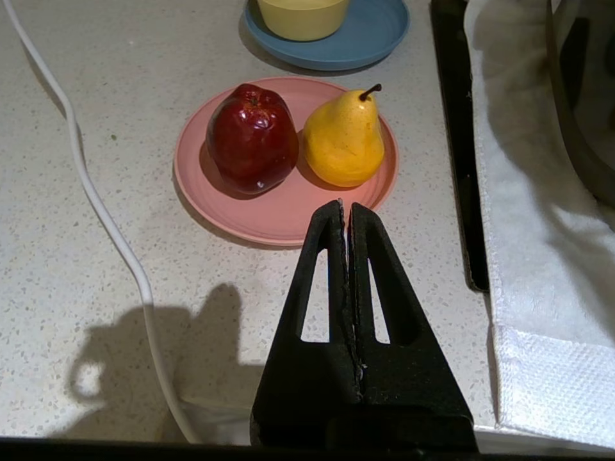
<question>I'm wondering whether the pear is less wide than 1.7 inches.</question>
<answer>no</answer>
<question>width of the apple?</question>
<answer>2.7 inches</answer>
